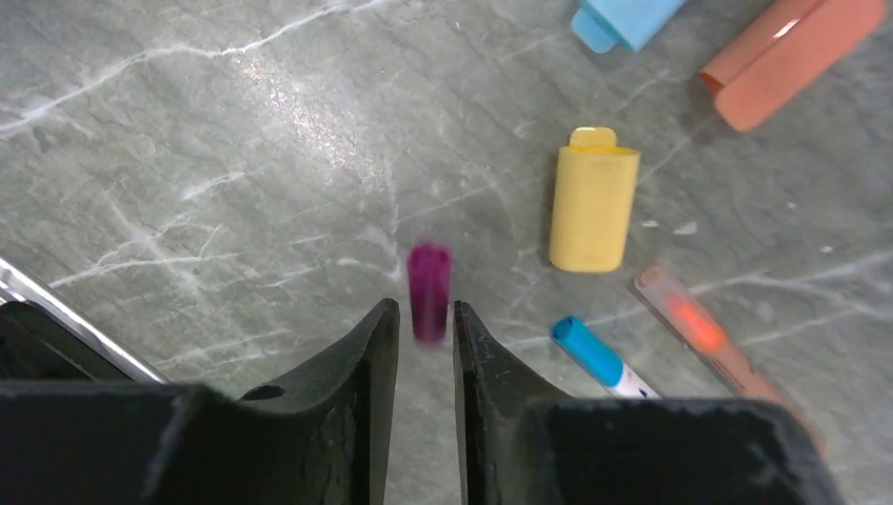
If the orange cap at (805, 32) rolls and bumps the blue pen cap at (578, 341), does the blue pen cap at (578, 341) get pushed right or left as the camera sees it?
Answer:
left
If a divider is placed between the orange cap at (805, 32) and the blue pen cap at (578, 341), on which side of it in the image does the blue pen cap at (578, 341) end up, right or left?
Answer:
left
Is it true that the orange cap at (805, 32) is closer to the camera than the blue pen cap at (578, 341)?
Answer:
yes
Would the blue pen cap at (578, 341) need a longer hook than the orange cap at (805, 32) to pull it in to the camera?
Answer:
yes
